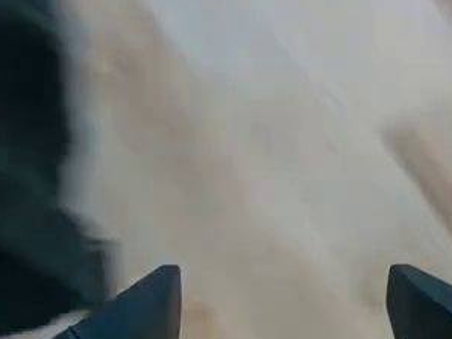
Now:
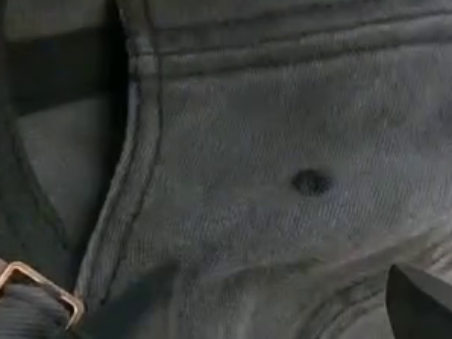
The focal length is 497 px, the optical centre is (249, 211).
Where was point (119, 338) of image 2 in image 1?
on the gripper
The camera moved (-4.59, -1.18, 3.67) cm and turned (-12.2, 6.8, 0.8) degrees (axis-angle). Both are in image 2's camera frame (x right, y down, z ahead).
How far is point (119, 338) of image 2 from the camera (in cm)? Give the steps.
Same point in image 1: it moves with the camera, so can't triangulate
Estimated depth ≈ 7.1 cm
